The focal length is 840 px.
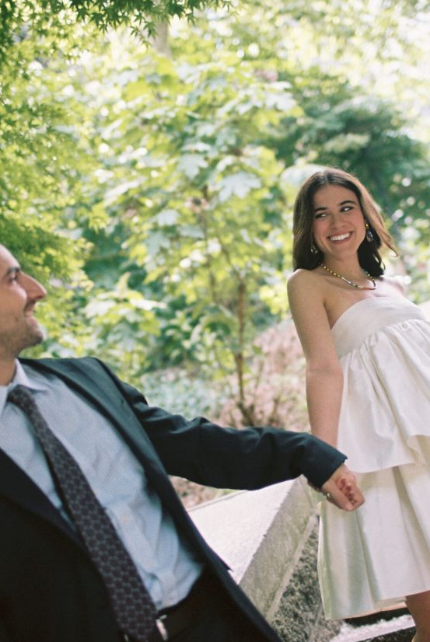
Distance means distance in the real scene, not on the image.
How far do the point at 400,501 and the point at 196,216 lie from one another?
4.08 meters

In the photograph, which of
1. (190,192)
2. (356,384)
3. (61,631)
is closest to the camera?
(61,631)

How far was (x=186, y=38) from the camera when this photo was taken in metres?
7.53

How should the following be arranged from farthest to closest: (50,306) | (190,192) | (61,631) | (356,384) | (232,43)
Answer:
(232,43), (190,192), (50,306), (356,384), (61,631)

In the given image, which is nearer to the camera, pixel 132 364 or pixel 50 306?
pixel 50 306

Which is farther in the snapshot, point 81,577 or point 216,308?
point 216,308

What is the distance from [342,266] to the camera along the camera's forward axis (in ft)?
9.73

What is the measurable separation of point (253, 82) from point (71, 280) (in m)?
2.32

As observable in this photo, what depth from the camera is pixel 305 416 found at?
6.97 m

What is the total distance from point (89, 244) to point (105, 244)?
8117 millimetres

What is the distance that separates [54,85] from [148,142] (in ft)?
5.64

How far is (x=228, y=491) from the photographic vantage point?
6.01 metres

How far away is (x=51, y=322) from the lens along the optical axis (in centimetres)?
455

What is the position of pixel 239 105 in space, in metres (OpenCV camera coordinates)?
(0.17, -1.50, 5.82)

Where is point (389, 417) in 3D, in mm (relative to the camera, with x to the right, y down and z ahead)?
(551, 306, 2628)

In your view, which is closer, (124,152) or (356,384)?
(356,384)

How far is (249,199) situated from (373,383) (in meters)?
3.73

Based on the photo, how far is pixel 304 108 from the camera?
15.0 m

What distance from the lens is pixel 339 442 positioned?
8.68 ft

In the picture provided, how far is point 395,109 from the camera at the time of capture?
1560 centimetres

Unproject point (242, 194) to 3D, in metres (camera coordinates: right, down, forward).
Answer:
(0.19, -0.88, 5.81)

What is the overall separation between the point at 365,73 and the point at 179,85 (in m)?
8.57

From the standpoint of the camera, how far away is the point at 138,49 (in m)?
6.08
